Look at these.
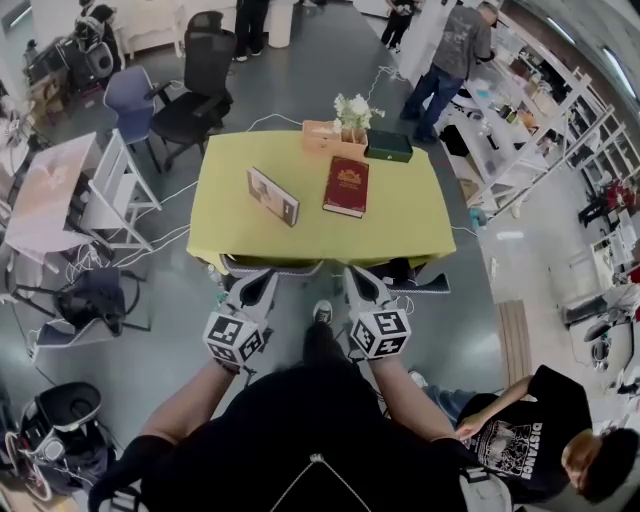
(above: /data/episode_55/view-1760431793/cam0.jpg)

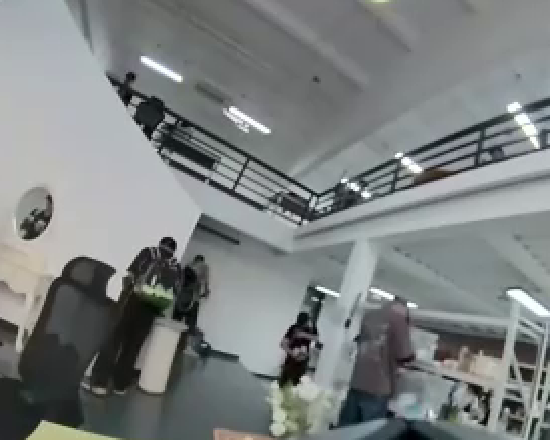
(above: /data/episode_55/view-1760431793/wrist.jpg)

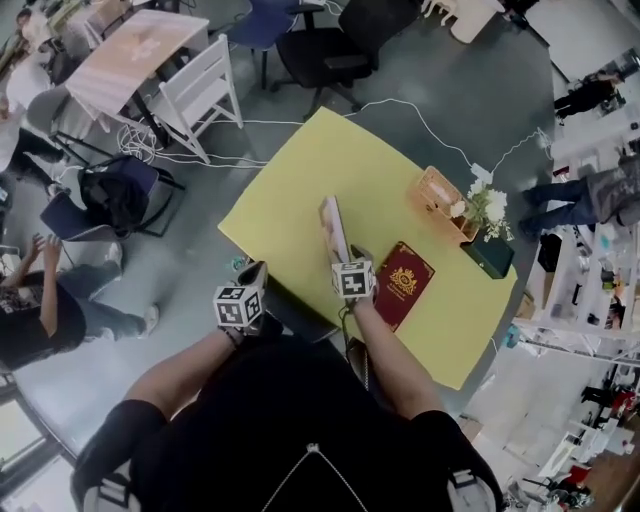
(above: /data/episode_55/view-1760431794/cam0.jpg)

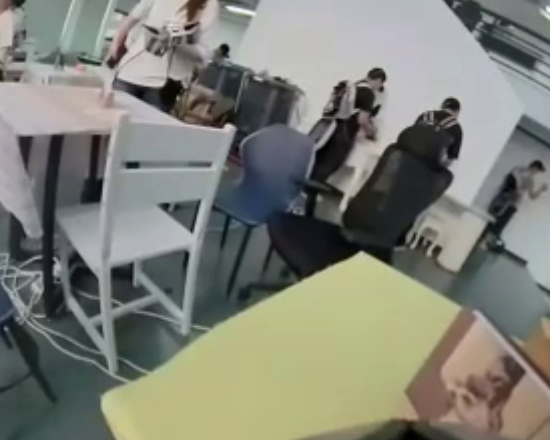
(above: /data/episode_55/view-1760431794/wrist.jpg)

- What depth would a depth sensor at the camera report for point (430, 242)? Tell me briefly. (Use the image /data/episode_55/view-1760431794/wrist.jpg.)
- The depth of point (430, 242) is 10.2 feet.
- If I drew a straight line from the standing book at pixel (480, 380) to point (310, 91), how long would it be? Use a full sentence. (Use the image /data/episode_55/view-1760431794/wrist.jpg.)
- The segment joining the standing book at pixel (480, 380) and point (310, 91) has a length of 12.9 feet.
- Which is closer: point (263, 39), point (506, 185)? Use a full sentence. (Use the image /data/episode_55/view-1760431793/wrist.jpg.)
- Checking point (263, 39) against point (506, 185), the one with less depth is point (506, 185).
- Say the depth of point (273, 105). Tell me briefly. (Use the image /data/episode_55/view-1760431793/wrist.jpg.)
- The z-distance from the camera to point (273, 105) is 22.4 feet.
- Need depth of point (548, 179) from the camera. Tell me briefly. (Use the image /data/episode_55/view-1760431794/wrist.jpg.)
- The distance between the lens and point (548, 179) is 12.4 feet.
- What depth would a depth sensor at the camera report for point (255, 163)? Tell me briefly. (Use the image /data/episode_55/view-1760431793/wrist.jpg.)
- The camera is separated from point (255, 163) by 19.9 feet.
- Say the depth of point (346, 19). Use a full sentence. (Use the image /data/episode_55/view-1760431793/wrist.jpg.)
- From where the picture was taken, point (346, 19) is about 15.1 feet away.
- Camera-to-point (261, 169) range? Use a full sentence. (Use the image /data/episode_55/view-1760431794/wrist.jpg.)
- Relative to the camera, point (261, 169) sits at a depth of 5.6 feet.
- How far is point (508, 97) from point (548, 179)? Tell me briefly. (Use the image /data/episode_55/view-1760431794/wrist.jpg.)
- The distance from point (508, 97) to point (548, 179) is 8.3 feet.
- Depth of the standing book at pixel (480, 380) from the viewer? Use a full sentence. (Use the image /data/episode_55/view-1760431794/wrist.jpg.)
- The image puts the standing book at pixel (480, 380) at a depth of 0.8 feet.
